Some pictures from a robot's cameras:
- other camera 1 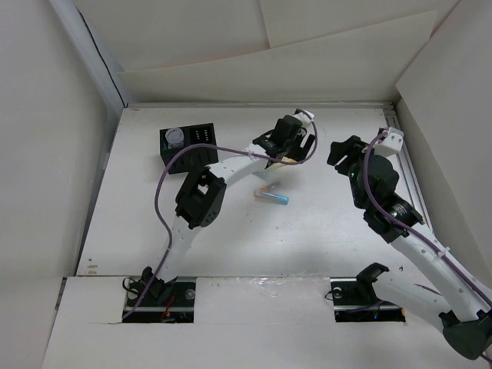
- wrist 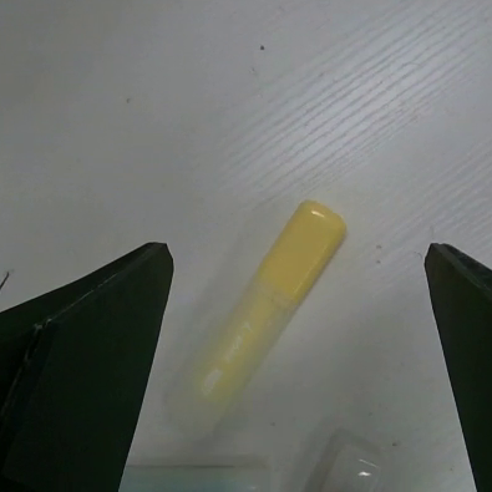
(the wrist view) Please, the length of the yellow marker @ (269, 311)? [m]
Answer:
0.122
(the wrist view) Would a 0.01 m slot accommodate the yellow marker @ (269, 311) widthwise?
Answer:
No.
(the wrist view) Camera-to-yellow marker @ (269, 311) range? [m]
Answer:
0.212
